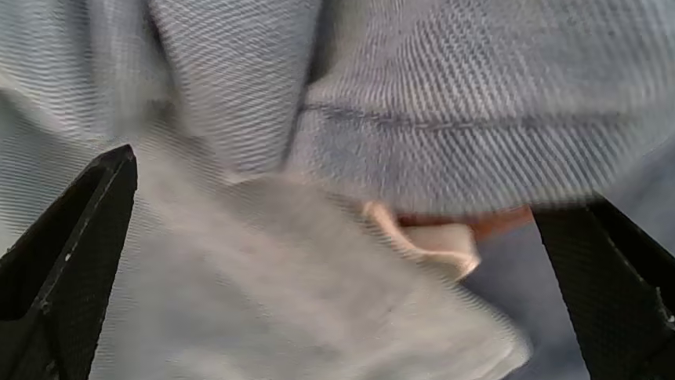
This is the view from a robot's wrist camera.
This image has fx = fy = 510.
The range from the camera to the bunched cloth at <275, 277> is 17.7 cm.
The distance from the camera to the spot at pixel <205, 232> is 17.7 cm.
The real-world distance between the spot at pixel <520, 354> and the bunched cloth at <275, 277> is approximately 9.4 cm.
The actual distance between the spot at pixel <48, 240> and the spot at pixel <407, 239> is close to 10.4 cm.
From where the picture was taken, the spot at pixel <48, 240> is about 8.0 cm away.
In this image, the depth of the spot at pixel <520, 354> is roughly 19.3 cm.
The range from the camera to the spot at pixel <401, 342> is 18.6 cm.
